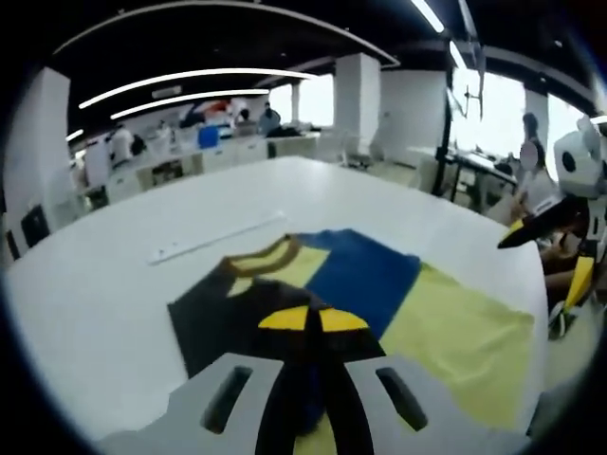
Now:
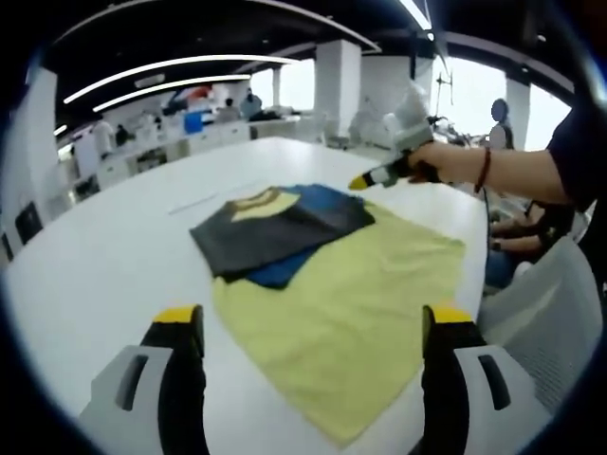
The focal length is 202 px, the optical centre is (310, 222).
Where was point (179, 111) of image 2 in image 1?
[197, 124]
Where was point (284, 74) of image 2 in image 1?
[303, 89]
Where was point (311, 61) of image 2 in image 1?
[330, 76]
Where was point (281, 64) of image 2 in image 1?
[299, 79]
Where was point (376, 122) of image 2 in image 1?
[397, 139]
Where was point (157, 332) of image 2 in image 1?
on the gripper
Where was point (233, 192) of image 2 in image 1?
[240, 237]
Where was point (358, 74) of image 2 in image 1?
[377, 89]
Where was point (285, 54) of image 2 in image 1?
[304, 69]
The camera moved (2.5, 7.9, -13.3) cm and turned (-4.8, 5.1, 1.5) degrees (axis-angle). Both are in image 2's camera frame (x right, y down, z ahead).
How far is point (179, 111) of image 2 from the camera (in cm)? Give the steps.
Match in image 1: (197, 124)
Lens distortion: too large to triangulate
Estimated depth ≈ 430.9 cm
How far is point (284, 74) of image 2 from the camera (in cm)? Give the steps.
Match in image 1: (303, 89)
Lens distortion: too large to triangulate
Estimated depth ≈ 480.7 cm
